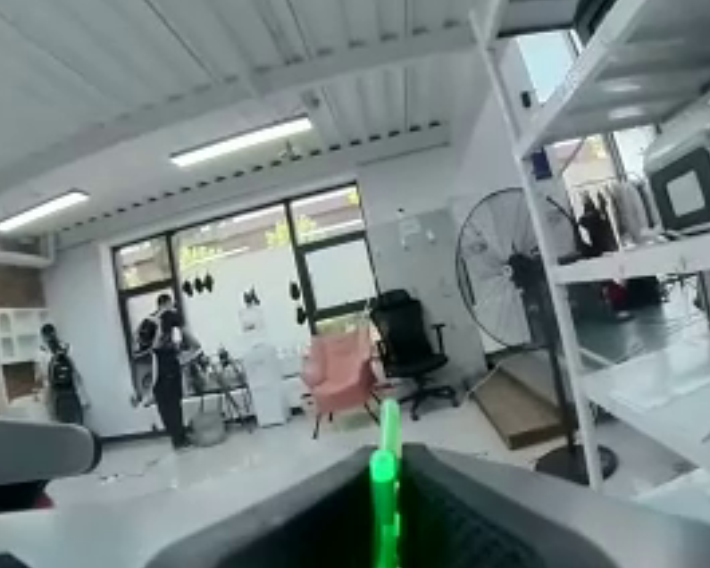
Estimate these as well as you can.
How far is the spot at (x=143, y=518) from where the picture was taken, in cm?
227.0
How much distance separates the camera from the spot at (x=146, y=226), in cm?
482.1
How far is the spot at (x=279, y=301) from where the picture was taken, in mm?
4735
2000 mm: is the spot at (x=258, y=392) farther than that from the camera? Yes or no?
yes
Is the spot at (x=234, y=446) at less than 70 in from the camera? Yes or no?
no
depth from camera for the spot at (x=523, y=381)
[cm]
294.9
